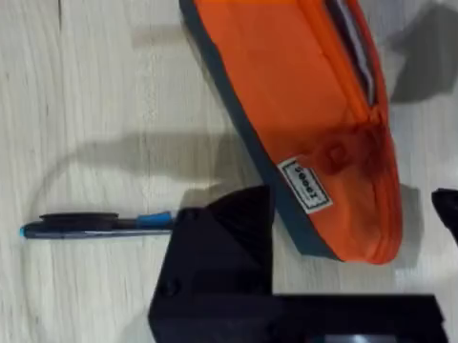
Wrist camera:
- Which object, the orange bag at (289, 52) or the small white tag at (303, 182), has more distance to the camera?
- The small white tag
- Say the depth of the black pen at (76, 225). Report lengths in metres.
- Roughly 0.226 metres
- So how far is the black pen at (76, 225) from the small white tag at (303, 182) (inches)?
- Roughly 5.9 inches
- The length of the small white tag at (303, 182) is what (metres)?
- Roughly 0.035 metres
